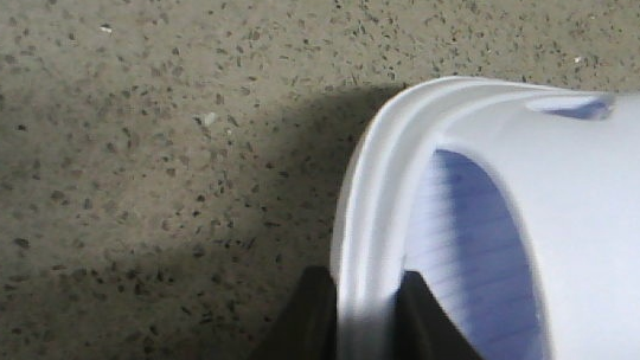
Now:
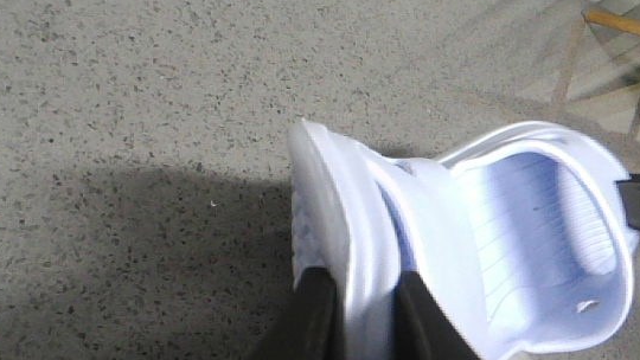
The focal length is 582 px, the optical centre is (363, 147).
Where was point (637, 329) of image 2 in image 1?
out of view
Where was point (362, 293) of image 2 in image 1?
moved
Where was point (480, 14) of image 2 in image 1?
out of view
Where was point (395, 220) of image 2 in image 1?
moved
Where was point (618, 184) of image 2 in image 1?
out of view
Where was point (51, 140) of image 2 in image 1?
out of view
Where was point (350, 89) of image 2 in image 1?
out of view
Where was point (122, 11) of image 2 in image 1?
out of view
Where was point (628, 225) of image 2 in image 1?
out of view
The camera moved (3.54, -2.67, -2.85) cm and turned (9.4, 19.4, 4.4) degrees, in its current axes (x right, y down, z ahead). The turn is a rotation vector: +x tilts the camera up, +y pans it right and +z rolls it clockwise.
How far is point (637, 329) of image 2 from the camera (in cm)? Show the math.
In image 1: out of view, so can't triangulate
Depth ≈ 56.2 cm
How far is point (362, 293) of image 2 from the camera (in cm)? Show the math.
In image 1: it moved, so can't triangulate
Depth ≈ 9.9 cm
